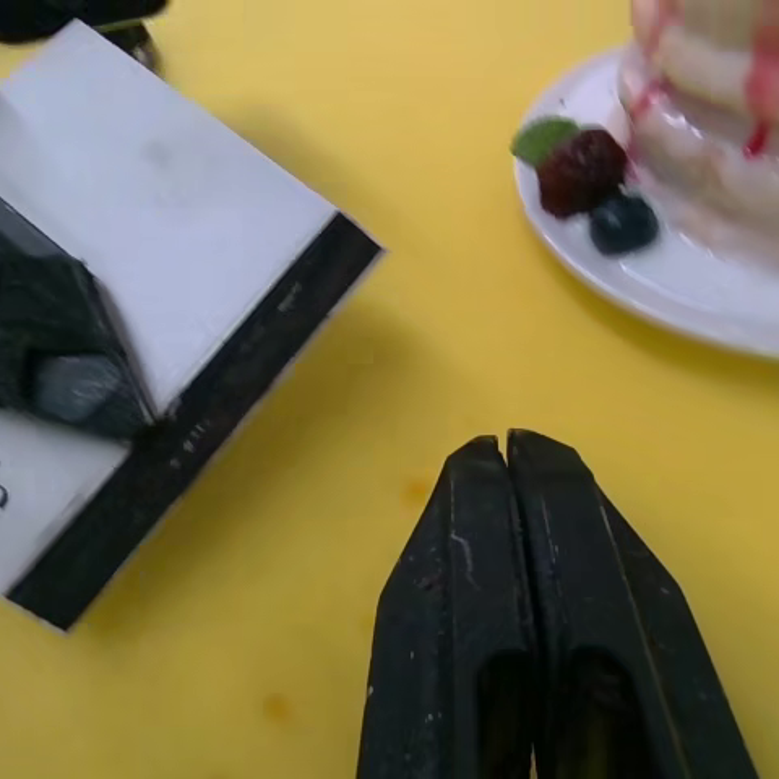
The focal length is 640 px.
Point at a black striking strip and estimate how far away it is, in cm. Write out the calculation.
Position in the image: (171, 455)
Edges: (36, 614), (361, 231)
Span in pixels = √((361 − 36)² + (614 − 231)²) = 502 px
Physical span ≈ 8.2 cm
Depth = focal length × physical span / span in pixels = 640 × 8.2 / 502 = 10.5 cm
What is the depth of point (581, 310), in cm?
14.1
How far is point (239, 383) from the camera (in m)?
0.11
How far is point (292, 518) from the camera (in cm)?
11.3
